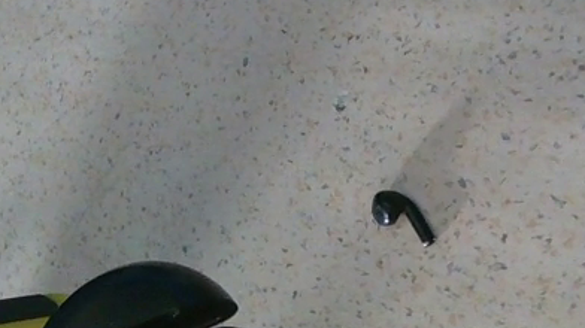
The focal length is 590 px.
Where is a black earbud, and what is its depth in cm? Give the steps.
Pixel: (388, 205)
Edges: (374, 201), (430, 228)
Span in the image = √((430 - 374)² + (228 - 201)²) = 62 px
Physical span ≈ 2.7 cm
Depth = focal length · physical span / span in the image = 590 · 2.7 / 62 = 25.7 cm
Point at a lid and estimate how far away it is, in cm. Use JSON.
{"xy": [136, 309], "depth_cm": 12.2}
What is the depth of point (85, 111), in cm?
36.0
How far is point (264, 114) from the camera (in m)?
0.301
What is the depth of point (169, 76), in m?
0.333
